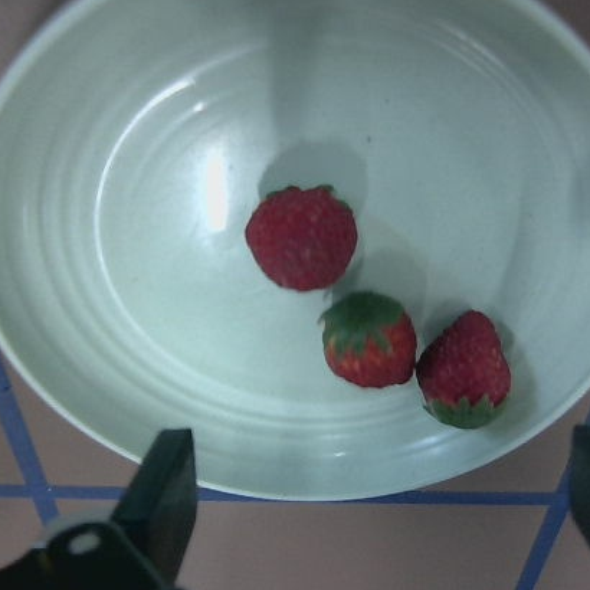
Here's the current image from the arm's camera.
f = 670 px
- How wide should I open the fingers to get around the strawberry @ (x=301, y=232)?
- 0.029 metres.
- What's the camera depth reading for the plate?
- 0.174 metres.
- Compute the depth of the strawberry @ (x=301, y=232) in camera coordinates.
- 0.182 metres.
- What's the straight distance from the plate @ (x=222, y=74) over to the strawberry @ (x=301, y=232)?
- 0.046 metres.
